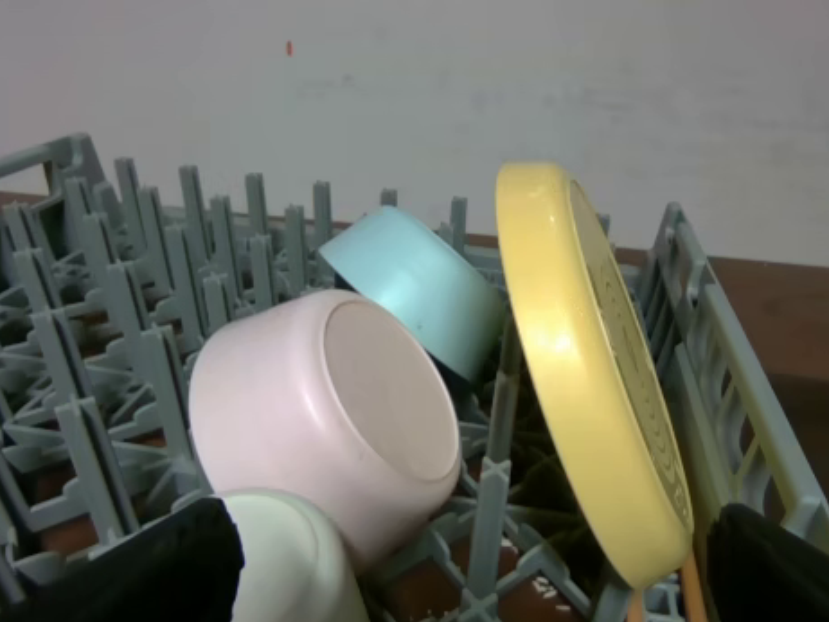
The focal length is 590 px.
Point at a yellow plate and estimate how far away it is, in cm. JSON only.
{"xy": [583, 340], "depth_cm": 17.6}
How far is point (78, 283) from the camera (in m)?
0.44
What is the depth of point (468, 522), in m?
0.28
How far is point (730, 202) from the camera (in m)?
0.59
